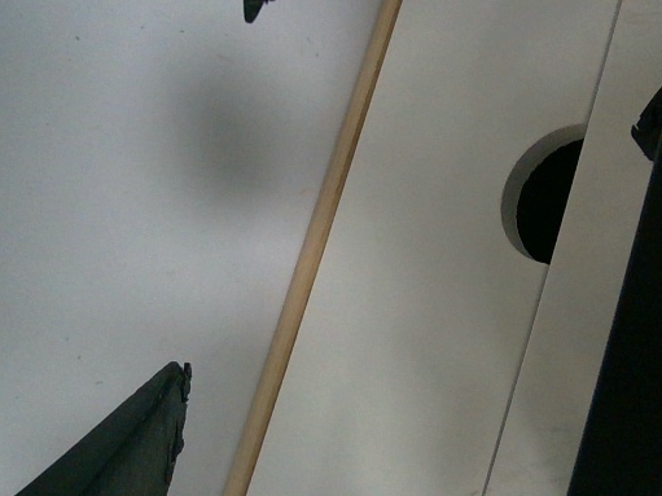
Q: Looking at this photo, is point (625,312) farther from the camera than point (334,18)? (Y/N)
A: N
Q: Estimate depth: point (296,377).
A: About 8.8 inches
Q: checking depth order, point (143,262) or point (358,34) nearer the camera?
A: Point (143,262)
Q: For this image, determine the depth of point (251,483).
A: About 8.9 inches
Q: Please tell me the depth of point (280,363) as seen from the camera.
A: About 9.2 inches
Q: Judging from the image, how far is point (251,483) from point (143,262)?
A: About 4.3 inches
